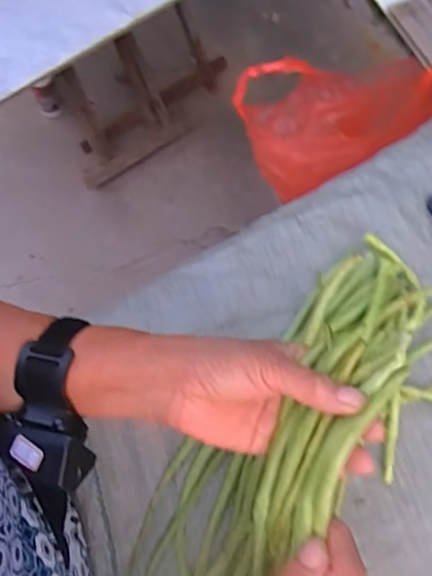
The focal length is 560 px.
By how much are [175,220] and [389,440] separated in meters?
0.97

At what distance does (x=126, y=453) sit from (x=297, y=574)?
196 mm

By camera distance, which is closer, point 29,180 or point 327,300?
point 327,300

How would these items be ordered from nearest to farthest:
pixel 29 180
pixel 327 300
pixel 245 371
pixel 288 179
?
pixel 245 371
pixel 327 300
pixel 288 179
pixel 29 180

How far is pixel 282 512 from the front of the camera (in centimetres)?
34.9

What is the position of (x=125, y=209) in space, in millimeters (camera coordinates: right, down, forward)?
(-223, -190, 1351)

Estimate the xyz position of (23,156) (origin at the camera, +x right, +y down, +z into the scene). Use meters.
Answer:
(-0.490, -0.331, 1.392)

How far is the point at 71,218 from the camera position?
1.38 m

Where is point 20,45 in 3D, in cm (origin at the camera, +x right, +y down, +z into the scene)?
(-30.7, -37.9, 86.4)

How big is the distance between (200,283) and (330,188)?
160 millimetres

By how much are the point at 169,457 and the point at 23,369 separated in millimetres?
175

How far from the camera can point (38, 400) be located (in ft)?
1.15

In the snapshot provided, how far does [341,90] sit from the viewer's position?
78.7 centimetres

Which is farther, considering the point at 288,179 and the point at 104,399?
the point at 288,179

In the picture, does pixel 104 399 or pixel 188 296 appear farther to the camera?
pixel 188 296

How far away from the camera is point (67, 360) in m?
0.34

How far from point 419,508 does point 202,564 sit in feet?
0.59

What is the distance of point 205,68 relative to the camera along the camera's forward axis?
139.0 centimetres

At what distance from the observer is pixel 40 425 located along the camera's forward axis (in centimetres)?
34.8

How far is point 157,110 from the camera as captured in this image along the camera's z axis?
1.33 metres

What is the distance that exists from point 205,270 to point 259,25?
124.0cm

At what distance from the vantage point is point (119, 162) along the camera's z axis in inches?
52.57

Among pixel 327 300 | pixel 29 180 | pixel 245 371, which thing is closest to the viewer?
pixel 245 371
